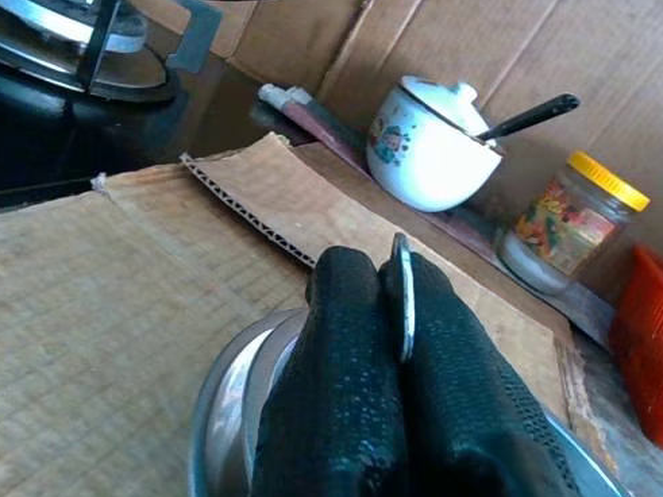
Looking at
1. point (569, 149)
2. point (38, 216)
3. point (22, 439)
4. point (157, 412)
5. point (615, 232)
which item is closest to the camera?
point (22, 439)

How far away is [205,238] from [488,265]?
0.288 meters

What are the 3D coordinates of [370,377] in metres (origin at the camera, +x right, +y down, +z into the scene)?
(0.004, 0.015, 0.063)

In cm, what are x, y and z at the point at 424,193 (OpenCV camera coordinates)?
(7.9, -4.7, 46.9)

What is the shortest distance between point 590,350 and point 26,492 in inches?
16.77

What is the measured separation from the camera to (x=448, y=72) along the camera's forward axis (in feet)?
1.772

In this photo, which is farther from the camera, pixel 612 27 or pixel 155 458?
pixel 612 27

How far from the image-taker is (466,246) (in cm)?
47.5

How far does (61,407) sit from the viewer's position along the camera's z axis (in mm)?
144

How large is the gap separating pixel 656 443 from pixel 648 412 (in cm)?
2.0

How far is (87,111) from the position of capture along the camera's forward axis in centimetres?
30.7

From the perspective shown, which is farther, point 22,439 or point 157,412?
point 157,412

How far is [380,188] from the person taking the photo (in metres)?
0.485

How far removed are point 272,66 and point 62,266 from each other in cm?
46.0

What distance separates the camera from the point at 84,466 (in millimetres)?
134

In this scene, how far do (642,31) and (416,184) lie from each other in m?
0.246

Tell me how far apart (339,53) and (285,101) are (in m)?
0.104

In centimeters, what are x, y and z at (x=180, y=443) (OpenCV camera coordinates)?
(-4.2, 5.4, 15.5)

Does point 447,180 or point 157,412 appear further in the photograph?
point 447,180

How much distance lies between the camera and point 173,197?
26.4cm

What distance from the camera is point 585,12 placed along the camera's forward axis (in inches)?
19.25

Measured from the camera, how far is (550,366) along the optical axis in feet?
1.117

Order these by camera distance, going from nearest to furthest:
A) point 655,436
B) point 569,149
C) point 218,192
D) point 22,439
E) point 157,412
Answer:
point 22,439, point 157,412, point 218,192, point 655,436, point 569,149
